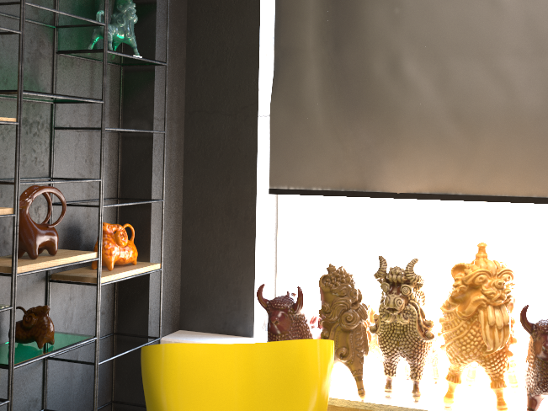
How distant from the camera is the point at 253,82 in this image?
3867 mm

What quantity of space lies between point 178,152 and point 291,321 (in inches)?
51.2

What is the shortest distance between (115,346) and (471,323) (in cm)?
191

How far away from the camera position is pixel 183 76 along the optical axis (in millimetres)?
4005

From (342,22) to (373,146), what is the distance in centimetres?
64

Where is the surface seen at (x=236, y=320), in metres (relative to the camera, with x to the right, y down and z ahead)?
(-0.19, 0.59, 3.98)

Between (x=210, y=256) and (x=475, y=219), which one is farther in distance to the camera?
(x=210, y=256)

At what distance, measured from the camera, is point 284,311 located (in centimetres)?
312

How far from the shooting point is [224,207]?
3.98 meters

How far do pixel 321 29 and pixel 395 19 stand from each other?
40cm

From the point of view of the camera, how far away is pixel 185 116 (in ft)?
13.3

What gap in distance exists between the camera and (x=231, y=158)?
3.94 m

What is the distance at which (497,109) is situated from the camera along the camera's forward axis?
3368mm

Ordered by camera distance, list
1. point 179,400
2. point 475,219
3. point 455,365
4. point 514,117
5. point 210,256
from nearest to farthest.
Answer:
1. point 179,400
2. point 455,365
3. point 514,117
4. point 475,219
5. point 210,256

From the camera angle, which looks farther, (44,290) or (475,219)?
(475,219)

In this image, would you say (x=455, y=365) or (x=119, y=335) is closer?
(x=455, y=365)

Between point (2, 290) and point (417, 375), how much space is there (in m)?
1.72

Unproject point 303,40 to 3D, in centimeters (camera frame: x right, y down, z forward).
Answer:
(15, -84, 374)

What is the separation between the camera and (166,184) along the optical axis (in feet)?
12.9

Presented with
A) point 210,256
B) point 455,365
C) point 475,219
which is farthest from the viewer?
point 210,256

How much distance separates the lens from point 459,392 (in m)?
3.14

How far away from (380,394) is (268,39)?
6.26 ft

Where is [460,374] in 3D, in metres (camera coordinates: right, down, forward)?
(0.73, 0.66, 2.94)
